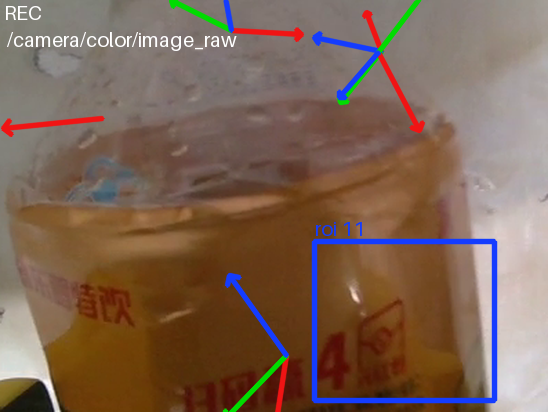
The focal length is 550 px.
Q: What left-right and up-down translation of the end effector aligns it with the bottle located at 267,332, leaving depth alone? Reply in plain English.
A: 0.4 cm left and 3.6 cm up, roughly.
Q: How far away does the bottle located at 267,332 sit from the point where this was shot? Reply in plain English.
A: It's 5.7 cm away.
